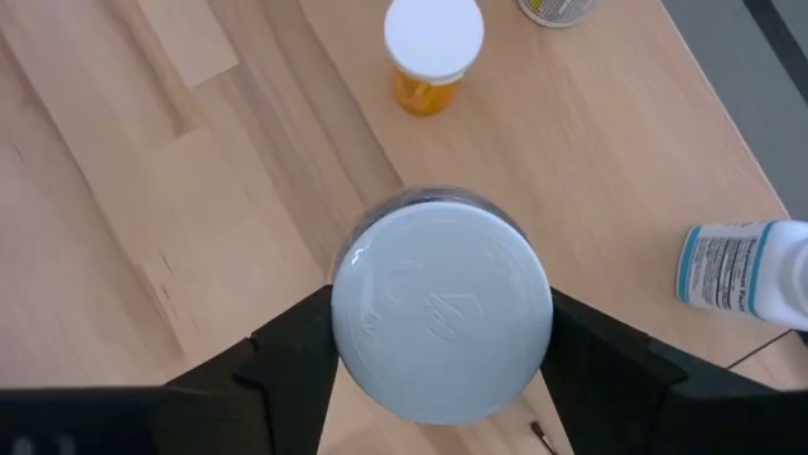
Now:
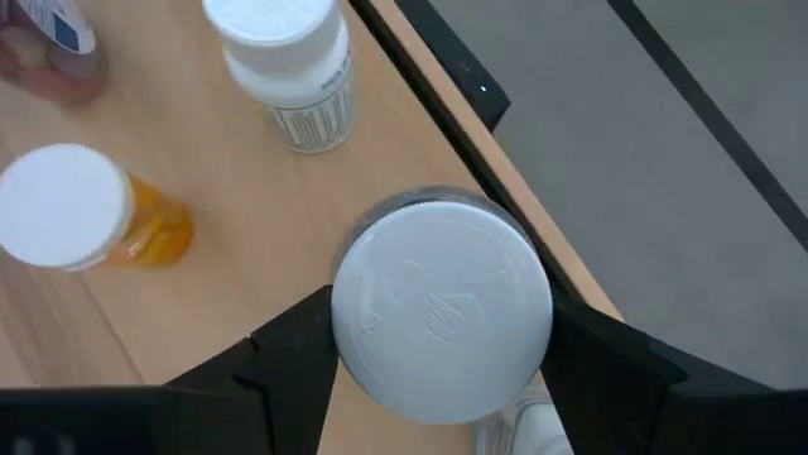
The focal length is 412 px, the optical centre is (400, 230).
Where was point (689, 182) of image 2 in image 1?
[756, 132]
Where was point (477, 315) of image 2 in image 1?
moved
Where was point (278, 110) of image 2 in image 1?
out of view
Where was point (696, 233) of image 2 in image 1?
hidden
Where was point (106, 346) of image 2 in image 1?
[335, 187]
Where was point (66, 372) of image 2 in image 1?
[303, 205]
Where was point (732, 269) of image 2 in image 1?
hidden
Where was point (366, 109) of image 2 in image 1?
out of view
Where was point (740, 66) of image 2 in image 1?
out of view
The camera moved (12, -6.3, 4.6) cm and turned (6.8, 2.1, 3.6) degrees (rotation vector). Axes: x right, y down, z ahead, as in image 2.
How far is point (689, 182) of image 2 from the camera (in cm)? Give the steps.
In image 1: (756, 132)
Lens distortion: small
Without the rotation = (756, 132) rotated by (-6.8, -2.1, -3.6) degrees = (718, 164)
Shift in x = 718 - 689 = 29 px
Pixels from centre = 718 - 400 = 318 px
Depth = (focal length × move right - pixels from centre × move ahead) / shift = (412 × 12 - 318 × 4.6) / 29 = (4944 - 1462.8) / 29 = 3481.2 / 29 = 120.0 cm
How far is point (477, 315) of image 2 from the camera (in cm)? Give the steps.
In image 1: it moved, so can't triangulate
Estimated depth ≈ 8.9 cm
